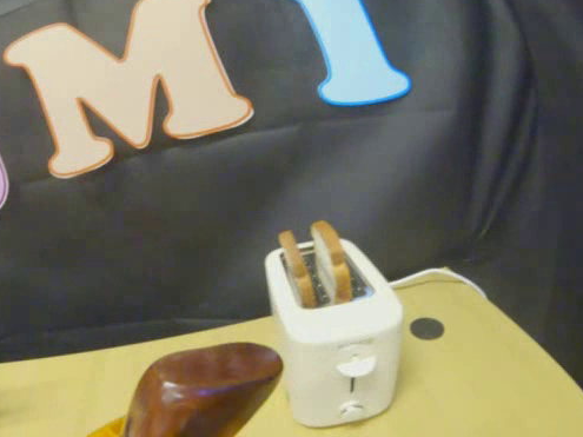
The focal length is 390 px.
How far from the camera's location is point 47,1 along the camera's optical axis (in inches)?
18.37

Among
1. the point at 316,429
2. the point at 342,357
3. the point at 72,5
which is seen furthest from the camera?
the point at 72,5

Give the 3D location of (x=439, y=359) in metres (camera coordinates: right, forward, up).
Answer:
(0.222, 0.466, -0.202)

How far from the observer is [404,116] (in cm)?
64.6

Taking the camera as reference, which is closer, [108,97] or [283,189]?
[108,97]

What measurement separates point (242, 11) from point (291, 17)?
0.083 metres

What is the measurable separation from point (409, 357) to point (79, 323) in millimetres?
633

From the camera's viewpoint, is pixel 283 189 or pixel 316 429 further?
pixel 283 189

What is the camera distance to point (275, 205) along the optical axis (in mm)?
668

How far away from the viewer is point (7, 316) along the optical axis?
2.029 feet

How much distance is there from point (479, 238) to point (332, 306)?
518 millimetres

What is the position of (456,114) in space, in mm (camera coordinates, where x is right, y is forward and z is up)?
(330, 648, 224)

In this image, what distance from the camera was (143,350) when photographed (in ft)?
1.801

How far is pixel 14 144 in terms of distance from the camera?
53.2cm

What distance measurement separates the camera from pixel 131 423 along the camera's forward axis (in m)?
0.075

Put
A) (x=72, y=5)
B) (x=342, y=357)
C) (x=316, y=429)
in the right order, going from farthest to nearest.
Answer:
(x=72, y=5)
(x=316, y=429)
(x=342, y=357)

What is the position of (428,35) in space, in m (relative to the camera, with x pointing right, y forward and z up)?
(0.295, 0.606, 0.387)

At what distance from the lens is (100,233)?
24.48 inches

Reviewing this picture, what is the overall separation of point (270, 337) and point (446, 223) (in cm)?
42.8

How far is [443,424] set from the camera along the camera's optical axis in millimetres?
361

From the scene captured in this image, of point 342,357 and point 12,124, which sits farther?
point 12,124

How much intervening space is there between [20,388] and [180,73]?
0.660 m

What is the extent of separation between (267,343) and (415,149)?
45.7 centimetres
